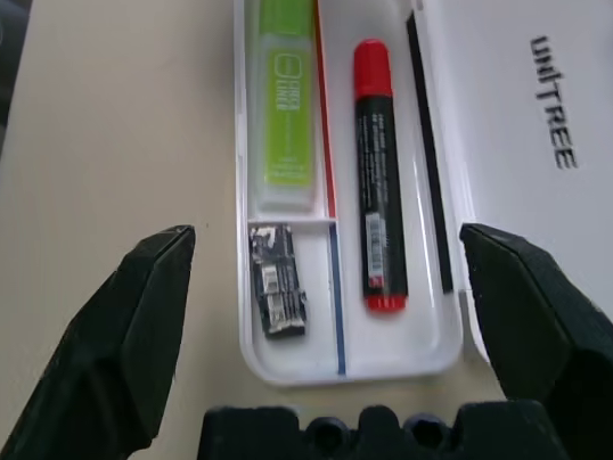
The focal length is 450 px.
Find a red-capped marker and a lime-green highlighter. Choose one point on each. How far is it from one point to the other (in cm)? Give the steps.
Red-capped marker: pixel (379, 187), depth ≈ 18.8 cm
Lime-green highlighter: pixel (283, 124), depth ≈ 19.2 cm
Offset in the image plane ≈ 4.9 cm
Depth offset = 19.2 − 18.8 = 0.4 cm
Straight-line distance = √(offset in the image plane² + depth offset²) = √(4.9² + 0.4²) = 4.9 cm
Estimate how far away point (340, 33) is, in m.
0.215
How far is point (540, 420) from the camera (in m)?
0.061
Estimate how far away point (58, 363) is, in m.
0.073
